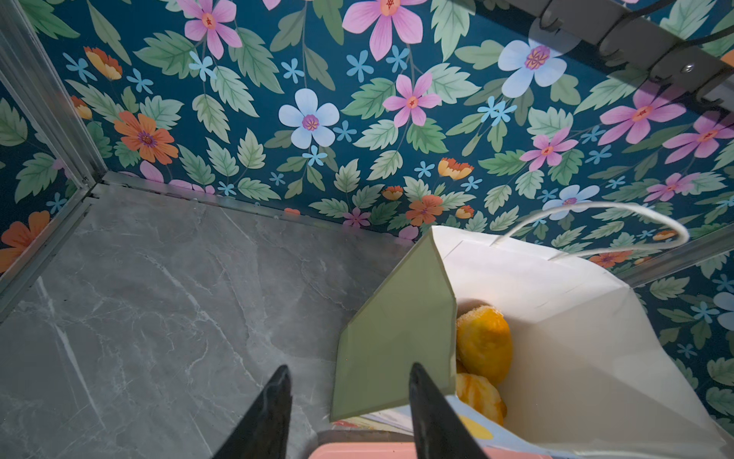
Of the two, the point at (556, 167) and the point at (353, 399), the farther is the point at (556, 167).
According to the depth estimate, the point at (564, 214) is 0.52 m from the camera.
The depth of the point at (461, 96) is 0.35 m.
